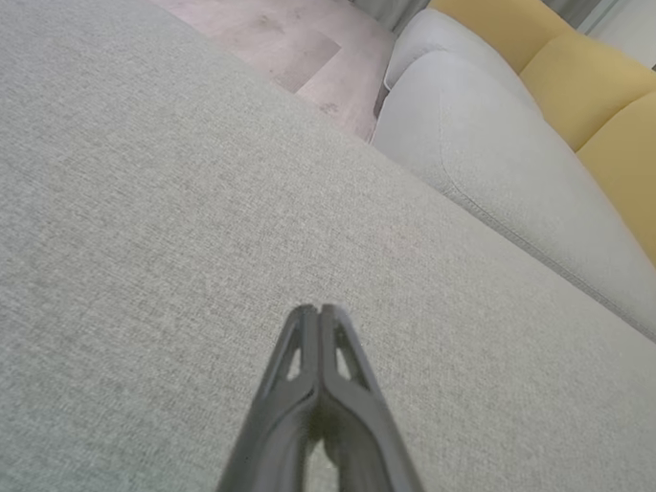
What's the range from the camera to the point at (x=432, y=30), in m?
Approx. 1.957 meters.
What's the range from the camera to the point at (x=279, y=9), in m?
Approx. 2.140 meters.
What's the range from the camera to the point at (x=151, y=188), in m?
Approx. 0.207 meters.
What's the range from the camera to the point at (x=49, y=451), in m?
Approx. 0.119 meters.
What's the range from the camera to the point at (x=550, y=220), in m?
Approx. 0.675 meters.
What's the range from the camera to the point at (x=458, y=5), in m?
Approx. 2.611 meters.
